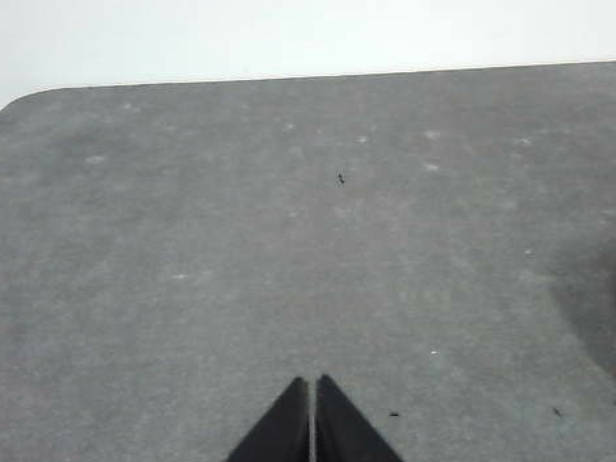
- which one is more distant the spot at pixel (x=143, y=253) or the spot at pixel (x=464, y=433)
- The spot at pixel (x=143, y=253) is the farther one.
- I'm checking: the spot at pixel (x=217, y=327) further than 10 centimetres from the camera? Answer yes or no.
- yes
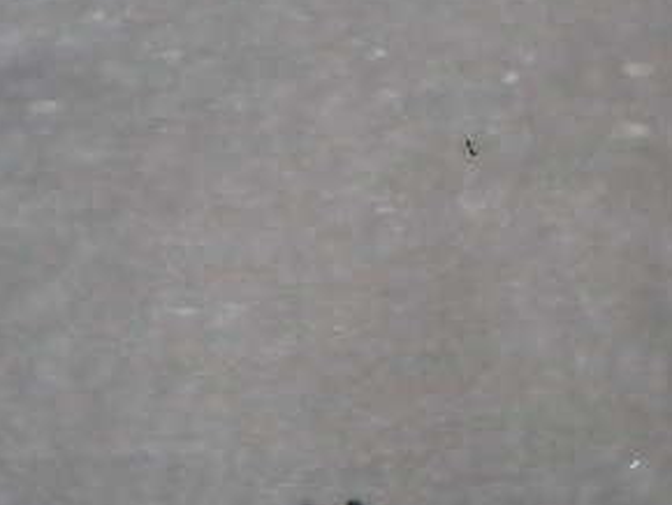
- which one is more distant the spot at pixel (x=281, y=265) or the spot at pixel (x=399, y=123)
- The spot at pixel (x=399, y=123) is the farther one.
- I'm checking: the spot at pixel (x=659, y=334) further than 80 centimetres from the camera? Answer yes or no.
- no
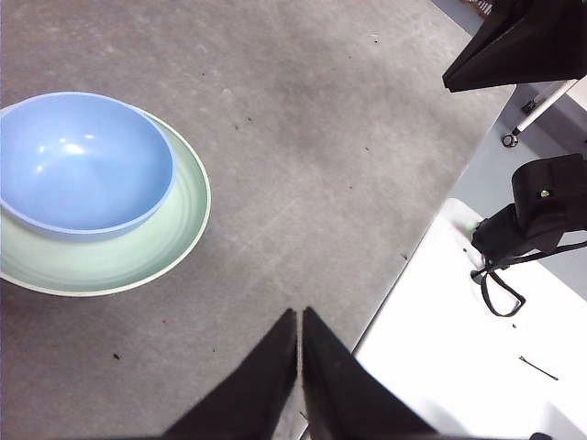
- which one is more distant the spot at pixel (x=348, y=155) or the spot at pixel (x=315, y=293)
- The spot at pixel (x=348, y=155) is the farther one.
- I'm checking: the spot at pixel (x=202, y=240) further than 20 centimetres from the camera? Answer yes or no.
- yes
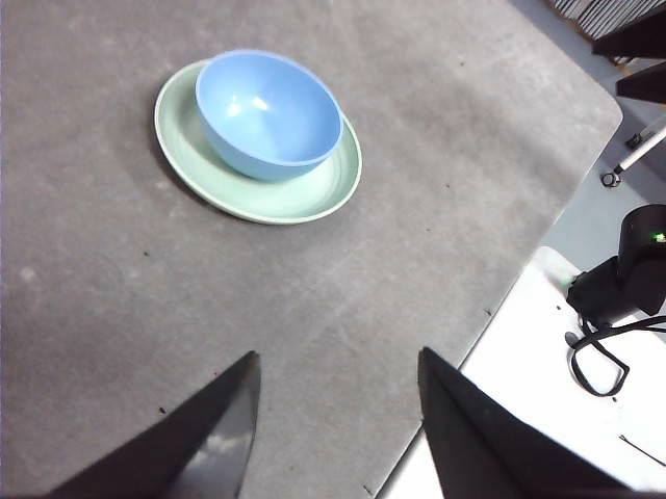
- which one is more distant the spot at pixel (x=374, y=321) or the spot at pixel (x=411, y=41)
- The spot at pixel (x=411, y=41) is the farther one.
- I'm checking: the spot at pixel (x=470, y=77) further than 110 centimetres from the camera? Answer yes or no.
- no
